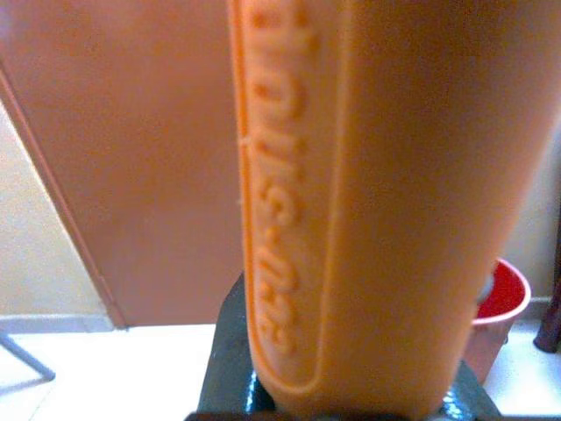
the spot at pixel (403,166) depth value ... 49 millimeters
measured distance the spot at pixel (387,275) to the spot at pixel (90,239) ... 1125 millimeters
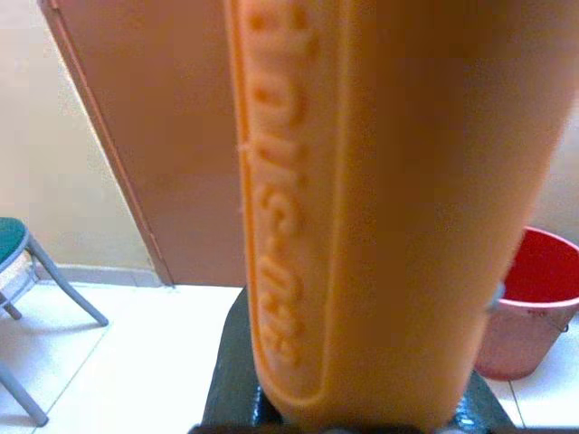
the spot at pixel (218,372) depth value ... 81 millimeters
measured distance the spot at pixel (52,88) to the spot at pixel (532,158) ... 1134 millimeters
